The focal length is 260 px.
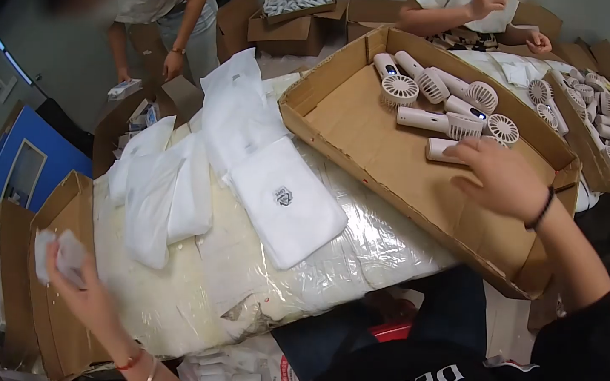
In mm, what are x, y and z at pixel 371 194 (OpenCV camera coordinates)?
(96, 5, 372)

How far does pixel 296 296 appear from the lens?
33.2 cm

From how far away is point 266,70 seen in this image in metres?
1.815

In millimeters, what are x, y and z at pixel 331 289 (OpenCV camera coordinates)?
(35, 133, 332)

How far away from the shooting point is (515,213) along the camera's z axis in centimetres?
20.2

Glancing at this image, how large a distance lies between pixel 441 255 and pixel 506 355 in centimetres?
102.3

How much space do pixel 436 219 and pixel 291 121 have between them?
0.844 feet

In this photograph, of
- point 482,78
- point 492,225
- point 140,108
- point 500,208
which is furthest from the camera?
point 140,108

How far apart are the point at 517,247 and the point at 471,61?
444 millimetres

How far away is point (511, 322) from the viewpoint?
2.574ft

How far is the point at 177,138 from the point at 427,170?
1.612 ft

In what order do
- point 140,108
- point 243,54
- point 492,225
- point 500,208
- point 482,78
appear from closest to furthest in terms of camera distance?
point 500,208 → point 492,225 → point 482,78 → point 243,54 → point 140,108

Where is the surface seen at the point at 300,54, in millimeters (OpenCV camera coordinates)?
(-59, -1026, 1770)

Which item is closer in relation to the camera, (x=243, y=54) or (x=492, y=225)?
(x=492, y=225)

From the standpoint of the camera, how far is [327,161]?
405 millimetres

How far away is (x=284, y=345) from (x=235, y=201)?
1.146 feet

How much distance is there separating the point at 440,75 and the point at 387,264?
0.351m

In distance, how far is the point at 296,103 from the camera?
0.407 m

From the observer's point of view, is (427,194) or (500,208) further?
(427,194)

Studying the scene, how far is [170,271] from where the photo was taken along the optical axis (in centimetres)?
37.8

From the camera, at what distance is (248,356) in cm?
88.0

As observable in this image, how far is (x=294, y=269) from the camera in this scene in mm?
348

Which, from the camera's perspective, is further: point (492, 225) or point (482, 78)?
point (482, 78)
